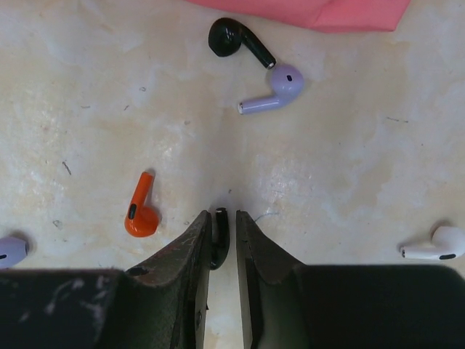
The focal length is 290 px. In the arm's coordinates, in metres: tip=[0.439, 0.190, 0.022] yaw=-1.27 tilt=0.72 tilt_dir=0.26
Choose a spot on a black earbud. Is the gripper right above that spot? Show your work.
Black earbud: pixel (227, 34)
Going straight down, the gripper lands at: (225, 215)
Offset right in the picture: about 0.000 m
Offset up in the picture: about 0.086 m
Picture right, in the arm's axes = (cos(yaw), sin(yaw)) = (cos(-1.27), sin(-1.27)) = (0.296, -0.955)
Picture up, in the arm's axes = (-sin(yaw), cos(yaw)) = (0.955, 0.296)
Move = offset right * picture right + offset up * picture up = 0.000 * (0.296, -0.955) + 0.086 * (0.955, 0.296) = (0.082, 0.025) m
New position = tip + move = (0.439, 0.190) + (0.082, 0.025) = (0.521, 0.215) m
Distance to move = sqrt(0.082^2 + 0.025^2) = 0.086 m
Lined up (within 0.02 m)? 0.086 >= 0.02, so no
